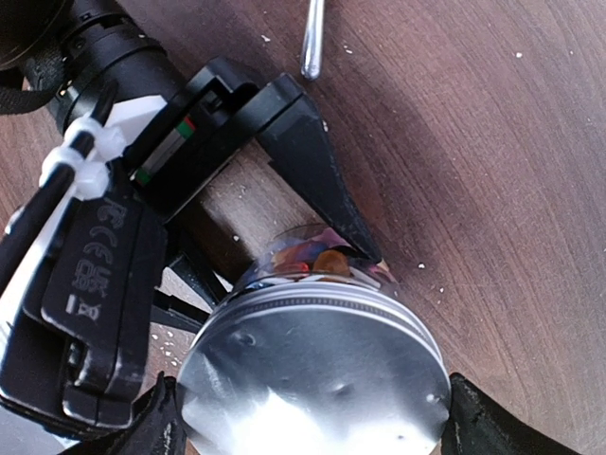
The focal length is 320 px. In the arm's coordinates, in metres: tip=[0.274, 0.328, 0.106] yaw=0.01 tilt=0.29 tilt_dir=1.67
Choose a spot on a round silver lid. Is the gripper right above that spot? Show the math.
Round silver lid: pixel (320, 369)
Spot straight below the gripper: (312, 397)
Gap right in the picture ≈ 0.002 m
Gap up in the picture ≈ 0.017 m
Picture right, in the arm's axes = (cos(yaw), sin(yaw)) = (cos(0.01), sin(0.01)) = (1.000, 0.010)
Picture up, in the arm's axes = (-sin(yaw), cos(yaw)) = (-0.010, 1.000)
Move = gap right · picture right + gap up · picture up = 0.002 · (1.000, 0.010) + 0.017 · (-0.010, 1.000) = (0.002, 0.017) m
New position = tip + move = (0.274, 0.328) + (0.002, 0.017) = (0.276, 0.345) m
Distance to move = √(0.002² + 0.017²) = 0.017 m
Lined up (within 0.02 m)? 0.017 < 0.02, so yes
